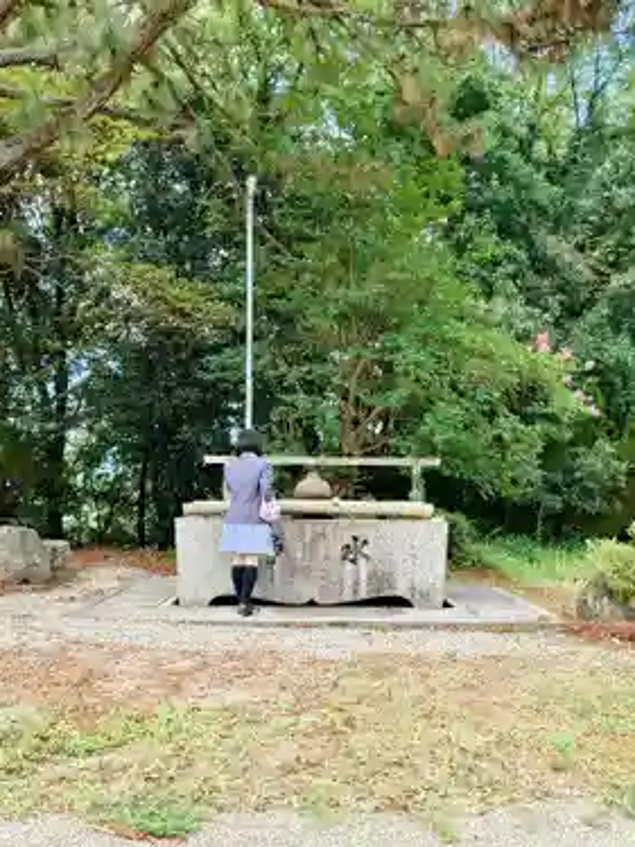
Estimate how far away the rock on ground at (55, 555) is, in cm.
925.4
